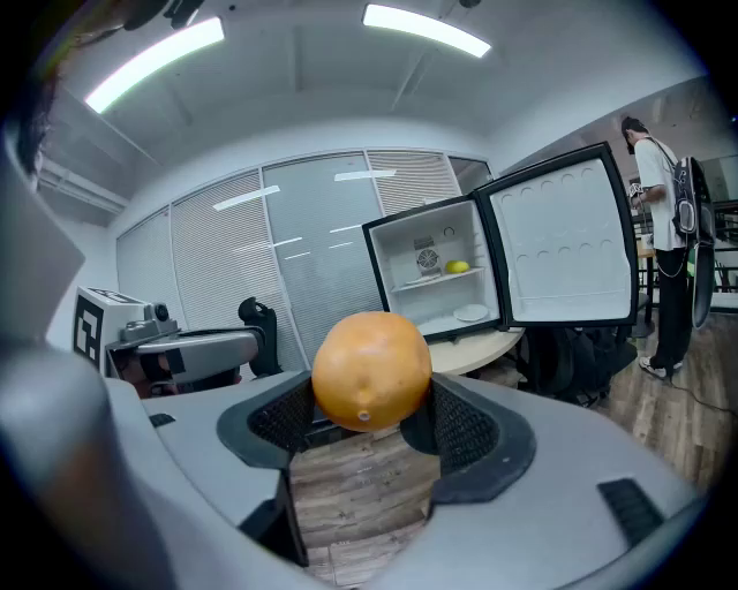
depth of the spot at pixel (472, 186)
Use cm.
about 217.9 centimeters
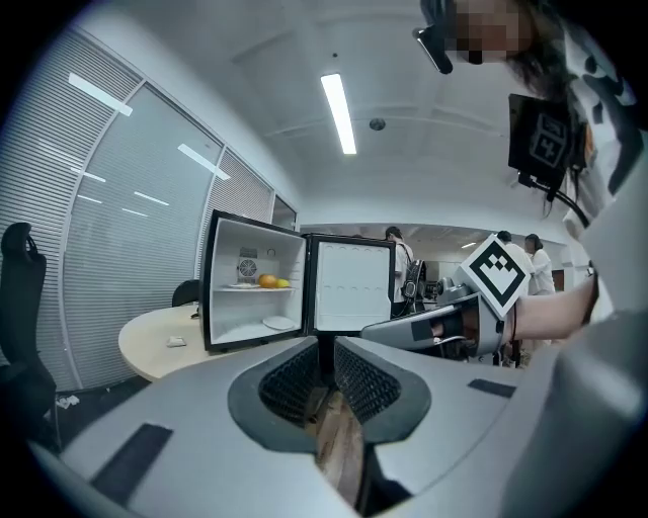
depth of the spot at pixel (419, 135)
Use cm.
about 202.2 centimeters
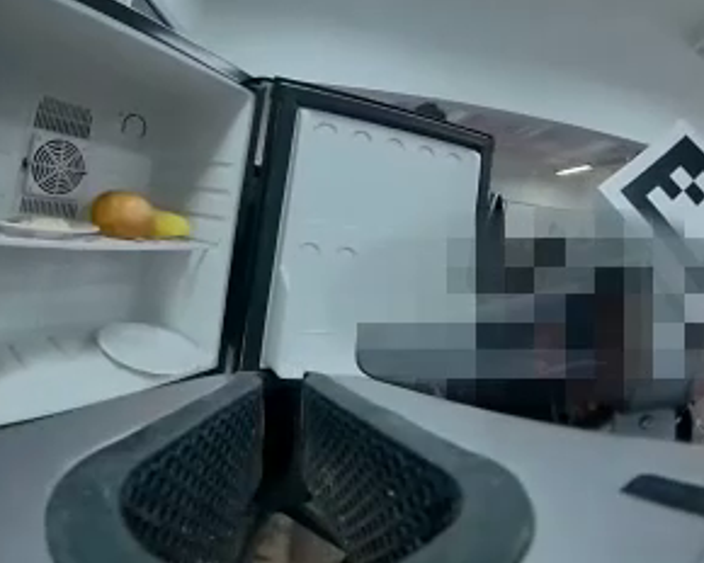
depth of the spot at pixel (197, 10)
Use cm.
about 234.2 centimeters
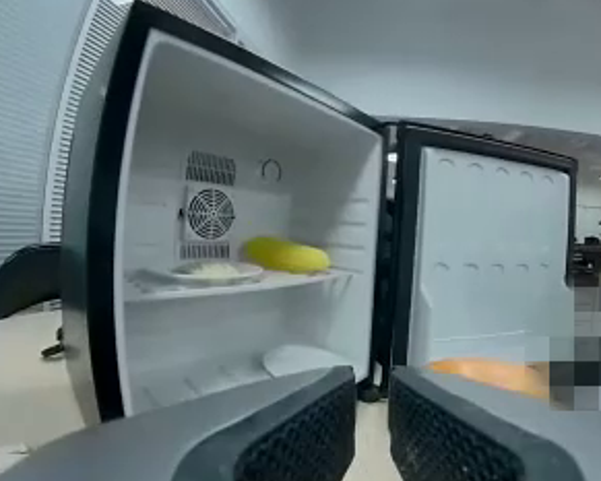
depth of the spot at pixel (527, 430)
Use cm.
about 5.4 centimeters
